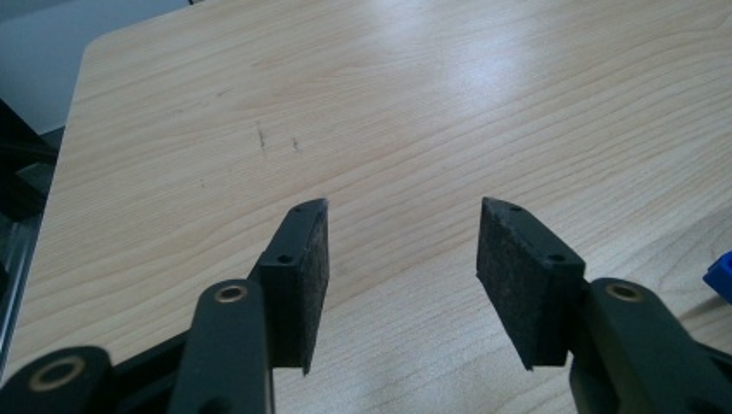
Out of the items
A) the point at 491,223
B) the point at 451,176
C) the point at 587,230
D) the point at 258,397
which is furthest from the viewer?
the point at 451,176

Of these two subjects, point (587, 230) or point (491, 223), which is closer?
point (491, 223)

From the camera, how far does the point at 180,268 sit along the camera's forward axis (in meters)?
0.20

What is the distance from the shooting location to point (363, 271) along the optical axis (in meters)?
0.18

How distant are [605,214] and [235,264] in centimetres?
18.4

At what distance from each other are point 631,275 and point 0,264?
1339 mm

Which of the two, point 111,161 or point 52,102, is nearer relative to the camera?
point 111,161

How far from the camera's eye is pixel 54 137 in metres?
1.15

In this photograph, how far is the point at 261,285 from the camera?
73mm

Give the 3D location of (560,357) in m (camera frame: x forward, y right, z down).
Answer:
(0.078, 0.041, 0.032)

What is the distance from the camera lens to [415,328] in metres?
0.16

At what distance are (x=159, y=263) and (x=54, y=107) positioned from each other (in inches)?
50.01

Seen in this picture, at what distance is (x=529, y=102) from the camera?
9.18 inches

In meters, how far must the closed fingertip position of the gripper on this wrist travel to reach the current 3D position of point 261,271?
0.05

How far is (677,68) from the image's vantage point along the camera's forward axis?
230 mm

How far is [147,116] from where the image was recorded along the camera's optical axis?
0.29m

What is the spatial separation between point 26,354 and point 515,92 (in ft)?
1.00

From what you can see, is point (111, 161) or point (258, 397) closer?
point (258, 397)

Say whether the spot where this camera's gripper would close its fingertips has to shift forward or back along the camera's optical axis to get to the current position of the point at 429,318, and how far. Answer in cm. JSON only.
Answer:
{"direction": "forward", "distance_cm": 4.7}

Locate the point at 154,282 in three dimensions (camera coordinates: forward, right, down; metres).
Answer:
(0.196, -0.111, 0.039)

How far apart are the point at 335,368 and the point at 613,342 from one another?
11.8cm

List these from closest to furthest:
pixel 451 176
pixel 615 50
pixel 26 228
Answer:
pixel 451 176 → pixel 615 50 → pixel 26 228

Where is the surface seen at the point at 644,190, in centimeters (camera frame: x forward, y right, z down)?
(18.1, 13.5, -0.8)

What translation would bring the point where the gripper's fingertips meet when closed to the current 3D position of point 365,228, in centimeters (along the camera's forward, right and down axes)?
(8.1, -1.0, 0.4)

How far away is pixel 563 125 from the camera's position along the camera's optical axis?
0.22 m

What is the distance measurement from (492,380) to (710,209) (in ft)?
0.42

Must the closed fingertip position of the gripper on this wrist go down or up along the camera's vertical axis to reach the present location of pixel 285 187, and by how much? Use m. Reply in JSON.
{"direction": "up", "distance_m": 0.019}
